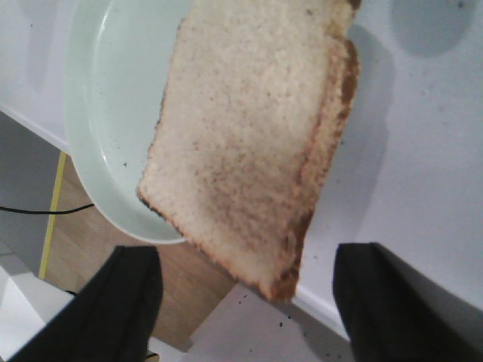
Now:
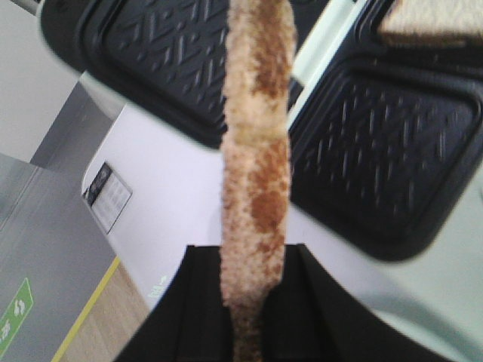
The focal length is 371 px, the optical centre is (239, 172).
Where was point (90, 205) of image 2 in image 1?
out of view
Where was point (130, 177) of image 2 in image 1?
out of view
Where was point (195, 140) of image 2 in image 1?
out of view
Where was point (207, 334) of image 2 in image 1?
on the gripper
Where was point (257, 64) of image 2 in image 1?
moved
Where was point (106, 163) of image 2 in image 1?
out of view
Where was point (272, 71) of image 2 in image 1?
moved
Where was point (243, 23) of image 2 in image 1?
moved
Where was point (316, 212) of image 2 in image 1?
out of view
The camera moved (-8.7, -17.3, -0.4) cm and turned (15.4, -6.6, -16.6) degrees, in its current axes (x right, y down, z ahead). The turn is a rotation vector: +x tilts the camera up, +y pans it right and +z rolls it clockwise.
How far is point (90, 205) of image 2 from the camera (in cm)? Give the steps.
Same point in image 1: out of view, so can't triangulate
Depth: about 61.2 cm
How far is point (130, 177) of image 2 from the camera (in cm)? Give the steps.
Same point in image 1: out of view, so can't triangulate
Depth: about 56.3 cm
